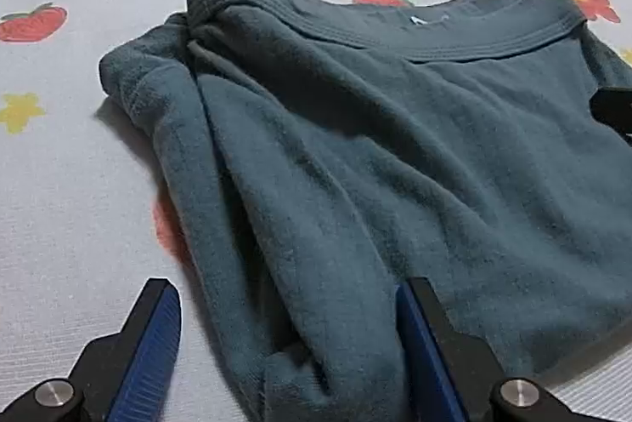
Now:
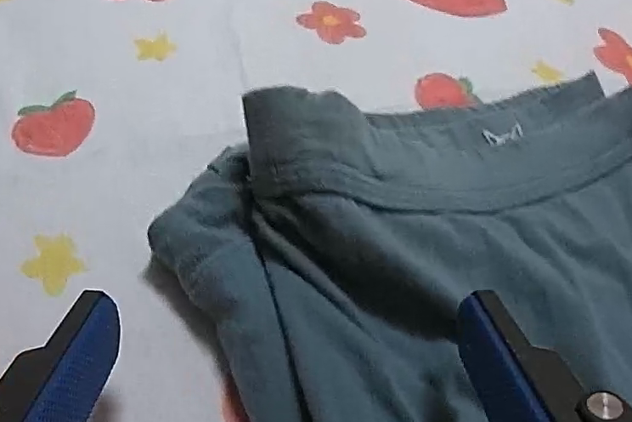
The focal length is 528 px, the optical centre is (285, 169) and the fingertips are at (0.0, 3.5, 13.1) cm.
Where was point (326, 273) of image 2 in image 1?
[249, 74]
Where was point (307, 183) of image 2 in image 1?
out of view
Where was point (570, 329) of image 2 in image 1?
[498, 143]
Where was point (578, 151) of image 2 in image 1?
[505, 31]
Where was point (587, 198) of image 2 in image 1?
[516, 64]
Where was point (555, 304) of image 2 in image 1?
[480, 120]
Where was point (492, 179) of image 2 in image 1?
[417, 44]
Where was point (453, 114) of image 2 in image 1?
[384, 7]
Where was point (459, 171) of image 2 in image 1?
[385, 35]
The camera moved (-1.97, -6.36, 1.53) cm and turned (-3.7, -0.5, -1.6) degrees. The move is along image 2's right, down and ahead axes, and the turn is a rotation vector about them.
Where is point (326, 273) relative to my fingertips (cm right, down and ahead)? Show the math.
In image 1: (249, 74)
Lens distortion: small
Without the rotation = (249, 74) rotated by (3.7, 0.5, 1.6) degrees = (256, 37)
Disparity in y = 37 - 273 = -236 px
Pixels from centre = 37 - 169 = -132 px
Depth = (focal length * move down - pixels from centre * move ahead) / disparity = (528 * (-6.36) - (-132) * 1.53) / (-236) = (-3358.08 - (-201.96)) / (-236) = -3156.12 / (-236) = 13.4 cm
Right of the camera = (x - centre x) * depth / focal length = (326 - 285) * 13.4 / 528 = 1.0 cm
Down from the camera = (y - centre y) * depth / focal length = (273 - 169) * 13.4 / 528 = 2.6 cm
Offset = (right, down, depth) - fingertips = (1.0, 2.6, 13.4) - (0.0, 3.5, 13.1) = (1.0, -0.9, 0.3) cm
Is that point where the fingertips would close? maybe
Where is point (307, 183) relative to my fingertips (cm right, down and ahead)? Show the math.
In image 1: out of view, so can't triangulate
Depth by eye ≈ 13.1 cm
Right of the camera = (x - centre x) * depth / focal length = (307 - 285) * 13.1 / 528 = 0.5 cm
Down from the camera = (y - centre y) * depth / focal length = (183 - 169) * 13.1 / 528 = 0.3 cm
Offset = (right, down, depth) - fingertips = (0.5, 0.3, 13.1) - (0.0, 3.5, 13.1) = (0.5, -3.2, 0.0) cm
Is that point where the fingertips would close? no
